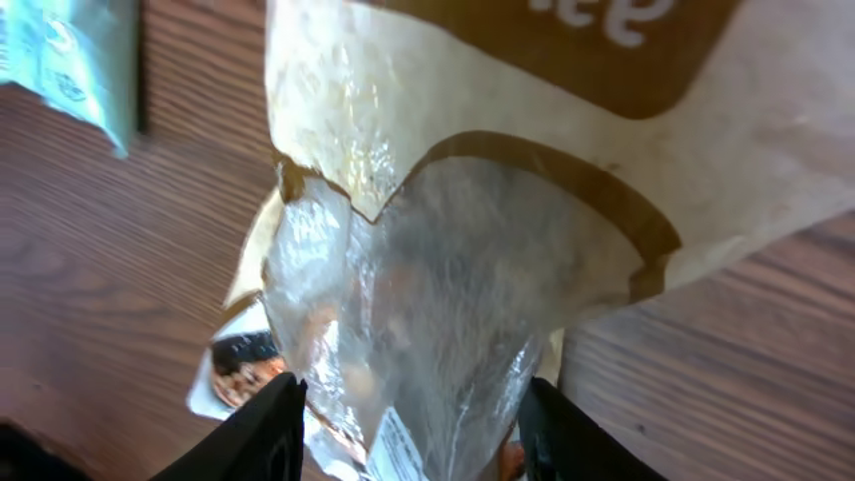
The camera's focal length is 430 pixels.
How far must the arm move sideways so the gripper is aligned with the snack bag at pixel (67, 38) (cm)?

11.1 left

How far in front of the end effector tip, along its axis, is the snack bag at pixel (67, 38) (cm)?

7.4

